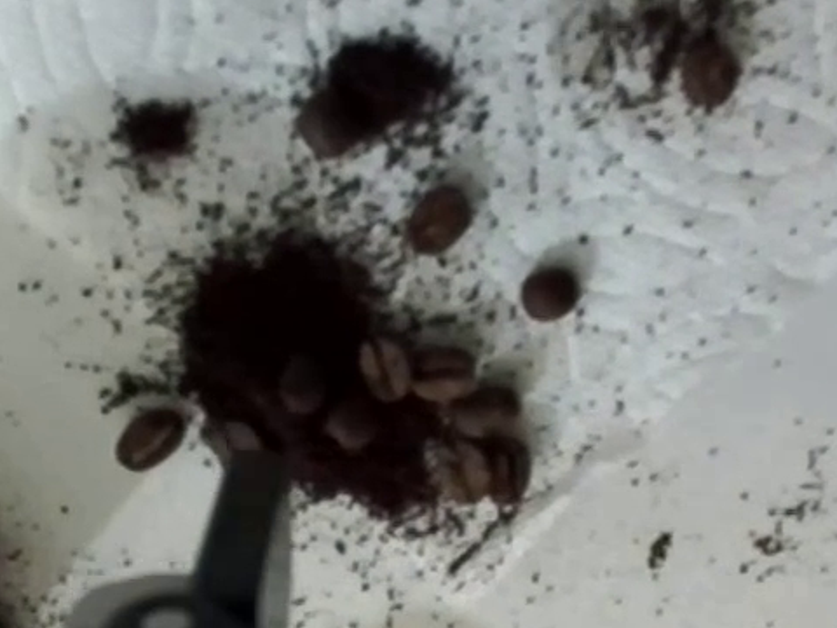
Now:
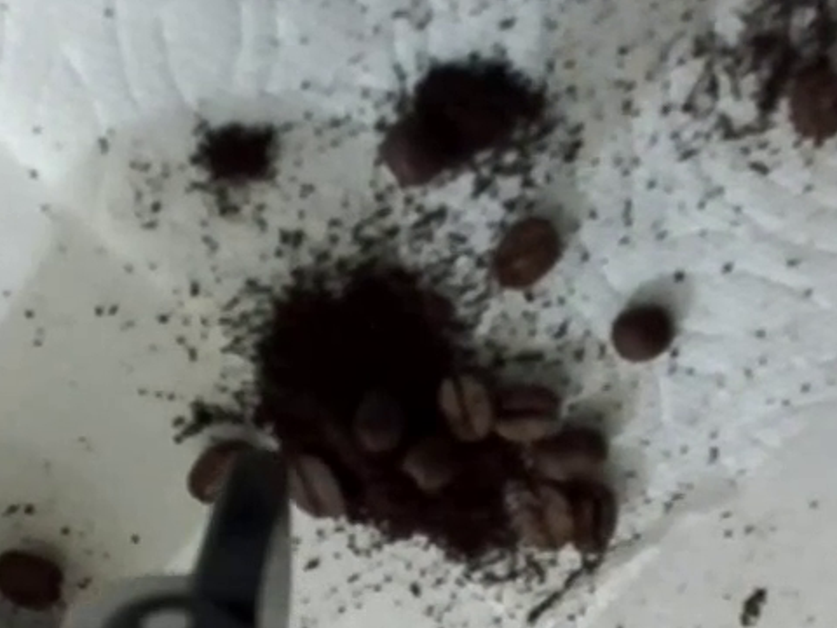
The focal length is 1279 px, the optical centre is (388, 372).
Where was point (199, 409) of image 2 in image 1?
[125, 380]
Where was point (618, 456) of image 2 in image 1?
[530, 411]
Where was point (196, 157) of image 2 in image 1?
[115, 134]
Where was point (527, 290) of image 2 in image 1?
[440, 256]
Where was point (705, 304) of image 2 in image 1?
[608, 265]
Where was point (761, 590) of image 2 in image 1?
[666, 534]
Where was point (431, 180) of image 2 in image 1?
[346, 152]
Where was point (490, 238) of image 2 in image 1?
[404, 206]
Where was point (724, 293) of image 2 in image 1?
[625, 254]
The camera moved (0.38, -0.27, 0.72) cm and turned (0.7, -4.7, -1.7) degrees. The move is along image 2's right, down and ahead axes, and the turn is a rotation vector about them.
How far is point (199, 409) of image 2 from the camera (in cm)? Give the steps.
Same point in image 1: (125, 380)
Lens distortion: small
Without the rotation = (125, 380) rotated by (-0.7, 4.7, 1.7) degrees = (232, 389)
Parallax in x = 232 - 199 = 33 px
Pixels from centre = 232 - 388 = -156 px
Depth = (focal length * move right - pixels from centre * move ahead) / parallax = (1279 * 0.38 - (-156) * 0.72) / 33 = (486.02 - (-112.32)) / 33 = 598.34 / 33 = 18.1 cm
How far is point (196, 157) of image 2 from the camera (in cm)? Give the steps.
Same point in image 1: (115, 134)
Lens distortion: small
Without the rotation = (115, 134) rotated by (-0.7, 4.7, 1.7) degrees = (230, 147)
Parallax in x = 230 - 196 = 34 px
Pixels from centre = 230 - 388 = -158 px
Depth = (focal length * move right - pixels from centre * move ahead) / parallax = (1279 * 0.38 - (-158) * 0.72) / 34 = (486.02 - (-113.76)) / 34 = 599.78 / 34 = 17.6 cm
